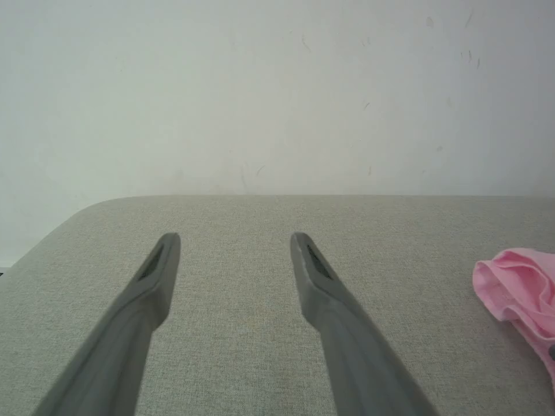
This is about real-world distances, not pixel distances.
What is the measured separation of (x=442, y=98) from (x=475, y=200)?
20.7 centimetres

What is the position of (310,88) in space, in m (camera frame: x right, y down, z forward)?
(0.060, -0.222, 0.538)

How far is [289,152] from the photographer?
0.602m

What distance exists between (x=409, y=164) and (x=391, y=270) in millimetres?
384

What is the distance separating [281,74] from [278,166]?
7.18 inches

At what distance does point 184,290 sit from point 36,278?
7.46 inches

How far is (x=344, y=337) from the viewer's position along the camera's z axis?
2.65 inches

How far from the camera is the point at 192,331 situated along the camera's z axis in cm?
23.3

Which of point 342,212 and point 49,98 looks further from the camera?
point 49,98

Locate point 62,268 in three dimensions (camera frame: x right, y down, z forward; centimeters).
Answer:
(-25.2, 7.2, 30.9)

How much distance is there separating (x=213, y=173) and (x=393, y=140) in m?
0.377

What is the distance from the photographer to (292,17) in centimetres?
48.0

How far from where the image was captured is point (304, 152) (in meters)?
0.601

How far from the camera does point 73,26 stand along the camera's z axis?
1.550 ft

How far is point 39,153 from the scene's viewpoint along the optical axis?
23.53 inches

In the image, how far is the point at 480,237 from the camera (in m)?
0.356

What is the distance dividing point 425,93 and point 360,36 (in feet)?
0.522

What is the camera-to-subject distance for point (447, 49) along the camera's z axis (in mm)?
507

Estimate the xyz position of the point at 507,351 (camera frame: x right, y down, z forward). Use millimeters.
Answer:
(169, 106, 226)

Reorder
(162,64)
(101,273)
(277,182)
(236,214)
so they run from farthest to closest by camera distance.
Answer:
(277,182)
(162,64)
(236,214)
(101,273)

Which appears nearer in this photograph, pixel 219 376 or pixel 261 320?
pixel 219 376

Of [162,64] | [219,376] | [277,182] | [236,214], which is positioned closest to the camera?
[219,376]

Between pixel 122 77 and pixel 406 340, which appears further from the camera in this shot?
pixel 122 77
